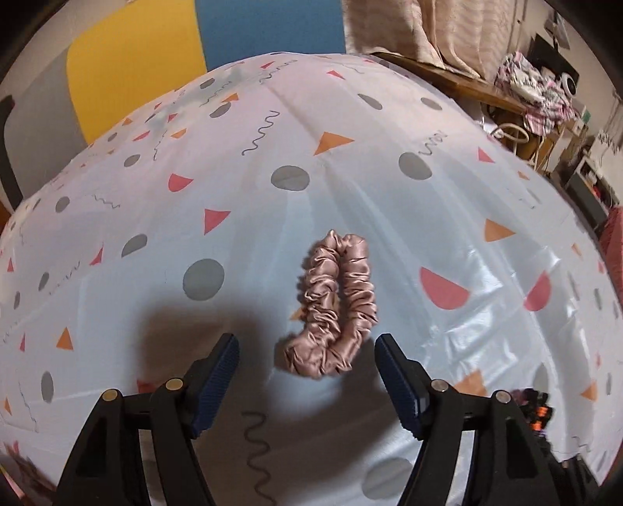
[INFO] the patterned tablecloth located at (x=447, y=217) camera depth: 15.4 cm
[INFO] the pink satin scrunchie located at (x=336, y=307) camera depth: 12.6 cm
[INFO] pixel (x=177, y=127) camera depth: 28.0 cm
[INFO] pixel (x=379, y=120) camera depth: 19.0 cm
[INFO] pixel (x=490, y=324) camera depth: 12.5 cm
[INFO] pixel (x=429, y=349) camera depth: 12.3 cm
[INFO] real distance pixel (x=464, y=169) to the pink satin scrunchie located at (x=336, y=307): 19.0 cm
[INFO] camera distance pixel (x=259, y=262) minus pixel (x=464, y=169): -2.8 cm
